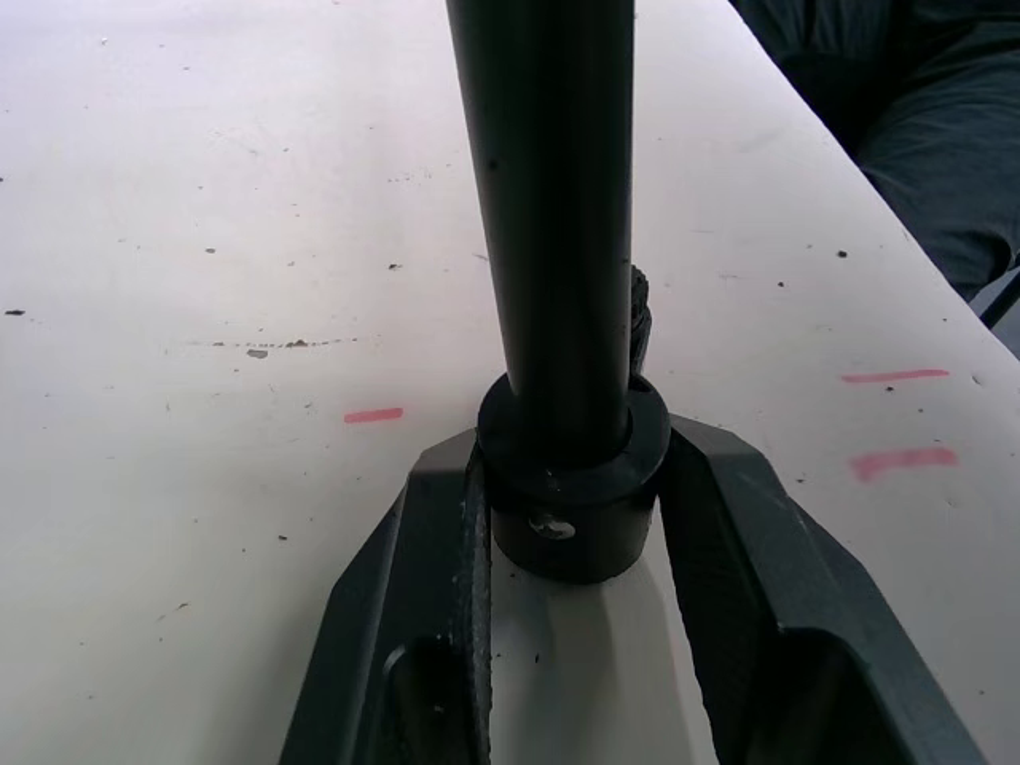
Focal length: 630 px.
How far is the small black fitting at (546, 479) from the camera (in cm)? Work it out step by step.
Real span ≈ 2.2 cm
Edge pixels: (486, 479), (652, 479)
Span in pixels = 652 - 486 = 166 px
Distance from the camera = focal length * real span / span in pixels = 630 * 2.2 / 166 = 8.3 cm
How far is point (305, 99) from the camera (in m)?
0.204
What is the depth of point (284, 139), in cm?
18.9
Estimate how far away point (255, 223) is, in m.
0.162
